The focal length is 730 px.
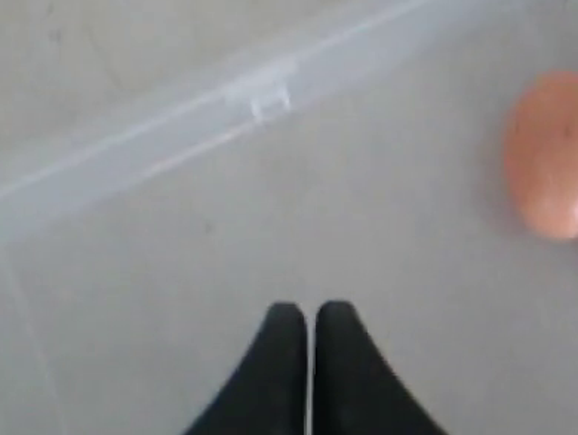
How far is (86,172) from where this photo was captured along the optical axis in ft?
0.94

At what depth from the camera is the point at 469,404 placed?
28.0 cm

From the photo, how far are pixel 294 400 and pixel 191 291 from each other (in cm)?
19.9

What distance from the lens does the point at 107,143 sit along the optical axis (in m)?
0.29

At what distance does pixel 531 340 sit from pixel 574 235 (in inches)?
2.19

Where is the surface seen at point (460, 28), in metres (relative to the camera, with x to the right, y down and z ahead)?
(0.071, -0.078, 0.294)

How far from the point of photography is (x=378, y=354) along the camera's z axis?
0.10 m

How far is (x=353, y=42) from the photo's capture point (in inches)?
11.54

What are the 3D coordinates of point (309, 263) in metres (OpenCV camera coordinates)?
(0.008, 0.018, 0.286)

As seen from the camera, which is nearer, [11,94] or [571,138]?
[571,138]

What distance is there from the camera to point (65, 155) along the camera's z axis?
28.8cm

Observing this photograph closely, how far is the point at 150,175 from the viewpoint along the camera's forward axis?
289mm

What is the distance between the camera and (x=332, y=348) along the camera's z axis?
0.10 metres

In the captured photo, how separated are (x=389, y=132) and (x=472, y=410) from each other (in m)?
0.11

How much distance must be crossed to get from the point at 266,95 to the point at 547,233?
12.0 centimetres

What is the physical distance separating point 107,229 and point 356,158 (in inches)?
3.97

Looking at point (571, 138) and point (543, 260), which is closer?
point (571, 138)

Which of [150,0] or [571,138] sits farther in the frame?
[150,0]

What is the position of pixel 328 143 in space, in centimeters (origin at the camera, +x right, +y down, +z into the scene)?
(1.6, -3.0, 29.1)

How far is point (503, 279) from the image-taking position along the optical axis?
28.5 centimetres

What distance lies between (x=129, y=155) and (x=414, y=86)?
11.7 centimetres
